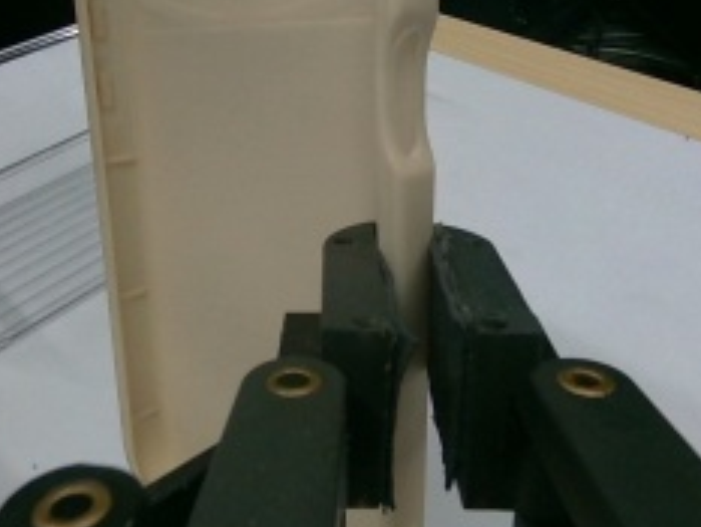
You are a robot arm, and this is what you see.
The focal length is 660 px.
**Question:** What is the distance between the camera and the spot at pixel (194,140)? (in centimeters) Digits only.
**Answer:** 15.0

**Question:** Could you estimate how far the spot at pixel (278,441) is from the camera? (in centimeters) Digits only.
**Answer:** 6.2

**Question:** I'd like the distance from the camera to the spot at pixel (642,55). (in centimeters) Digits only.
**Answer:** 169.8

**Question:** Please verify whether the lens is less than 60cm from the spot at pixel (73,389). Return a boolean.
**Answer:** true

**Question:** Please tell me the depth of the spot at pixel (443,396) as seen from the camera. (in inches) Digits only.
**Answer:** 3.5

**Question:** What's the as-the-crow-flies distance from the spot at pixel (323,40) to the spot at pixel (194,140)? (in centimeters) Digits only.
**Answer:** 4.8

